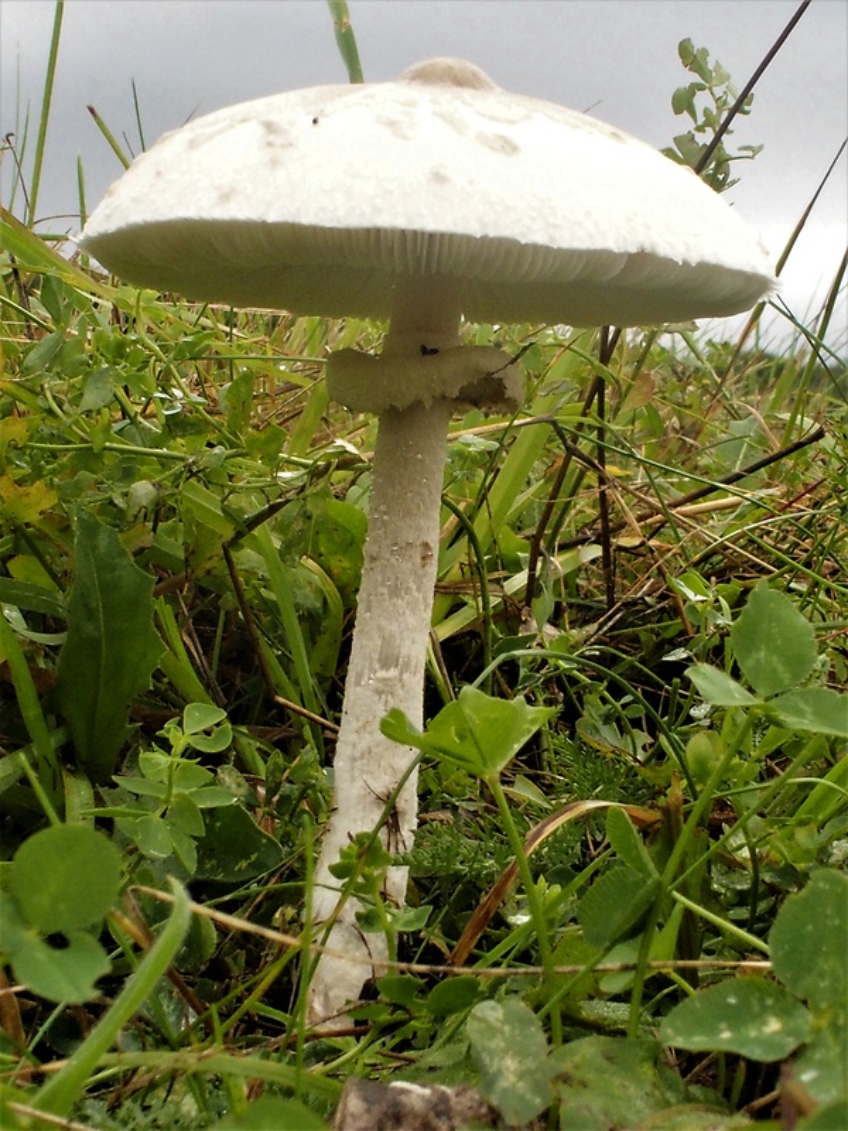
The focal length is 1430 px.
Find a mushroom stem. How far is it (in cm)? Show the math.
Position in the image: (393, 600)
Opposite edges: (337, 1012), (433, 289)
Size in the image = sqrt((433 - 337)^2 + (1012 - 289)^2) = 729 px
True size ≈ 14.1 cm
Depth = focal length * true size / size in the image = 1430 * 14.1 / 729 = 27.7 cm
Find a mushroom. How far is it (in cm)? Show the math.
Position in the image: (420, 265)
Opposite edges: (328, 1014), (448, 60)
Size in the image = sqrt((448 - 328)^2 + (1014 - 60)^2) = 962 px
True size ≈ 15.9 cm
Depth = focal length * true size / size in the image = 1430 * 15.9 / 962 = 23.6 cm
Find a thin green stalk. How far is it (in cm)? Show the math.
Position in the image: (676, 864)
Opposite edges: (628, 1034), (746, 714)
Size in the image = sqrt((746 - 628)^2 + (1034 - 714)^2) = 341 px
True size ≈ 4.9 cm
Depth = focal length * true size / size in the image = 1430 * 4.9 / 341 = 20.5 cm
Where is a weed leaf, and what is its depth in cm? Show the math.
Position in the image: (106, 646)
Opposite edges: (98, 779), (109, 528)
Size in the image = sqrt((109 - 98)^2 + (779 - 528)^2) = 251 px
True size ≈ 4.9 cm
Depth = focal length * true size / size in the image = 1430 * 4.9 / 251 = 27.9 cm
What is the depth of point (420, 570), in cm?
27.8
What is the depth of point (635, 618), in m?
0.366
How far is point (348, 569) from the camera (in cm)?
34.7
